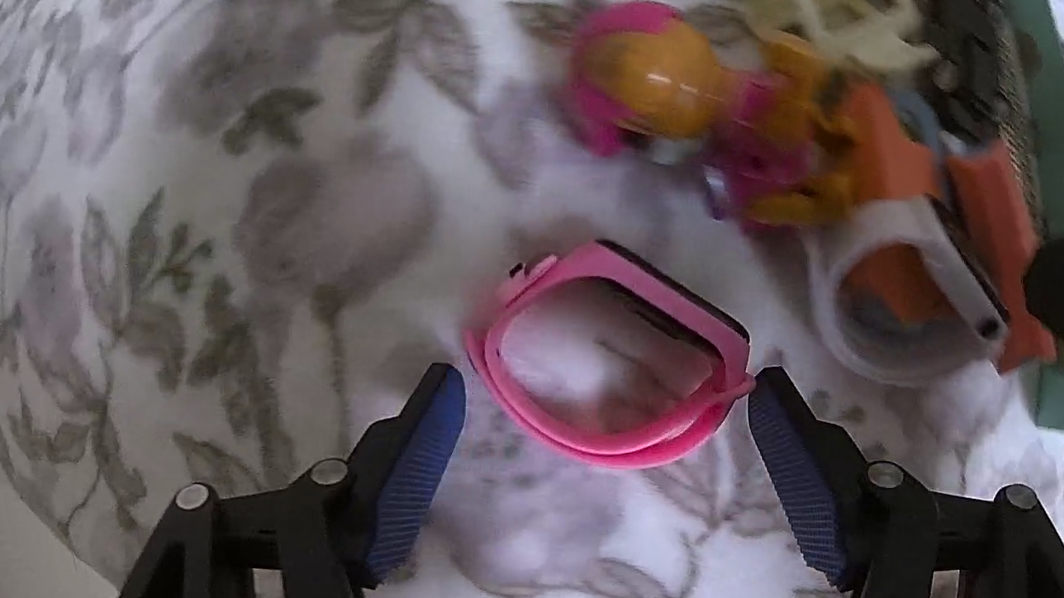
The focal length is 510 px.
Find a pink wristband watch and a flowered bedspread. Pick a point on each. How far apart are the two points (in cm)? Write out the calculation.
Pink wristband watch: pixel (663, 301), depth ≈ 10.8 cm
Flowered bedspread: pixel (245, 122), depth ≈ 13.2 cm
Gap in the image plane ≈ 13.8 cm
Depth gap = 13.2 − 10.8 = 2.4 cm
Total distance = √(gap in the image plane² + depth gap²) = √(13.8² + 2.4²) = 14.0 cm
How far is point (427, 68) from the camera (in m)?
0.139
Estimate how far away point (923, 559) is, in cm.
5.0
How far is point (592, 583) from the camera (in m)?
0.117
